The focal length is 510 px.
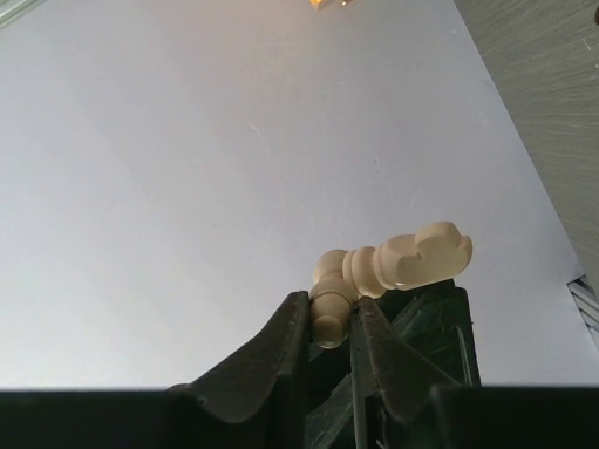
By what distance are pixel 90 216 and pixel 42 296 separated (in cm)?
14.8

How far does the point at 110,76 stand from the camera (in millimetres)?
713

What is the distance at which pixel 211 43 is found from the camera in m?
0.694

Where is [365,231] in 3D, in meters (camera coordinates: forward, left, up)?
(0.734, -0.097, -0.010)

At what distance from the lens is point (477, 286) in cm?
73.9

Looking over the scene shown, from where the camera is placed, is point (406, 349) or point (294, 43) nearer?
point (406, 349)

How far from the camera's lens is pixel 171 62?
704 mm

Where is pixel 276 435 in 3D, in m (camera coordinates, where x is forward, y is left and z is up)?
(0.065, 0.003, -0.027)

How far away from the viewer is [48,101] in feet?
2.383

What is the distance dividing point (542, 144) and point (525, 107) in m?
0.047

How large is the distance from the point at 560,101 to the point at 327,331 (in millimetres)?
420

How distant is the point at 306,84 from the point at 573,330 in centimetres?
54.5

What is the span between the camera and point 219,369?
86mm

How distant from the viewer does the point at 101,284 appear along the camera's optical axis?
0.777 metres

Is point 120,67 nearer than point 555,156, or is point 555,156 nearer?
point 555,156

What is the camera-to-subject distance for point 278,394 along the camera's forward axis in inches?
2.85

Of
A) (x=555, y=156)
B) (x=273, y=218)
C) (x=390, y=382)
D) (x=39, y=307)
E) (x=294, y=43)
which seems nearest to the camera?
(x=390, y=382)

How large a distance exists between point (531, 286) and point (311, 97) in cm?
42.7

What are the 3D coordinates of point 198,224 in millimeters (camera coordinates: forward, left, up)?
(749, 144, 0)

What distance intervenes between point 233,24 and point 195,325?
1.430 feet

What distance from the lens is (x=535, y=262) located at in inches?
28.55

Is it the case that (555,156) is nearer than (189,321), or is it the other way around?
(555,156)

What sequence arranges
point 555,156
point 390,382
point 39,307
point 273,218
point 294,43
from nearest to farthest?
1. point 390,382
2. point 555,156
3. point 294,43
4. point 273,218
5. point 39,307
